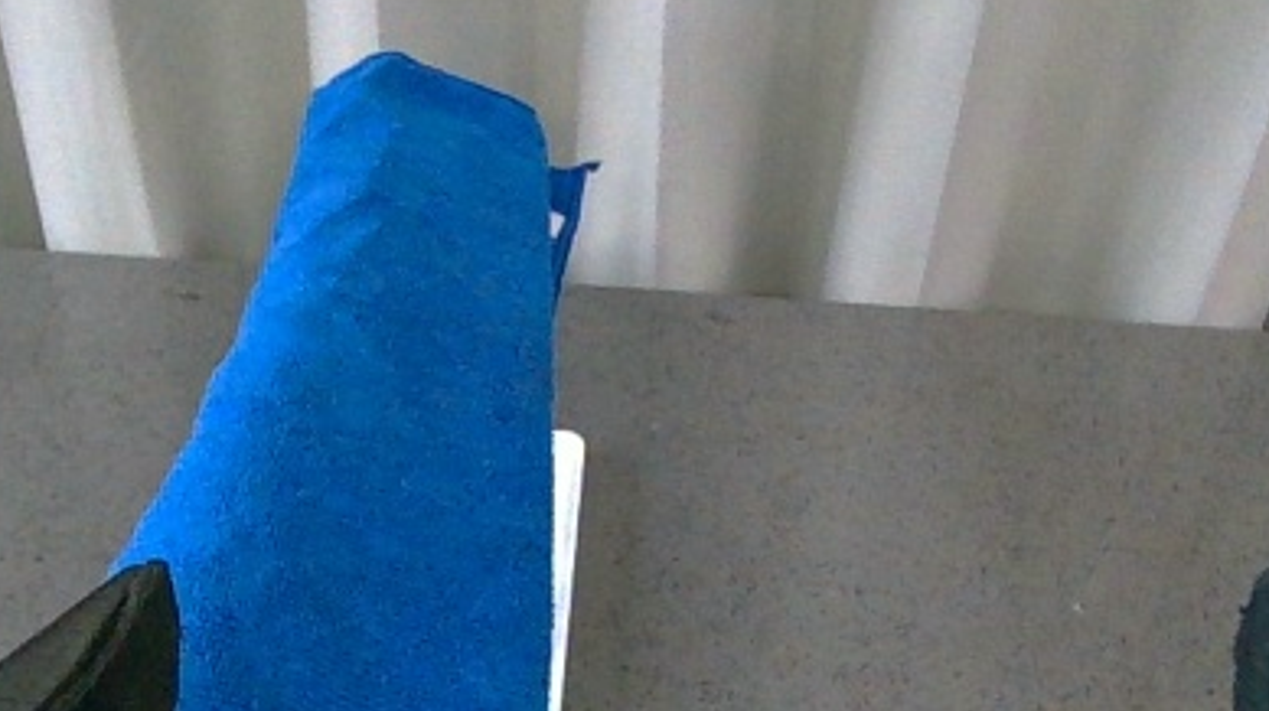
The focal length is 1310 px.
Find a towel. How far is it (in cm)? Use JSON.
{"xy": [350, 513], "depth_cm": 28.9}
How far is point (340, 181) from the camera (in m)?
0.427
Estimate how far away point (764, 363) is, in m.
0.668
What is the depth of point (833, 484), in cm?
58.0
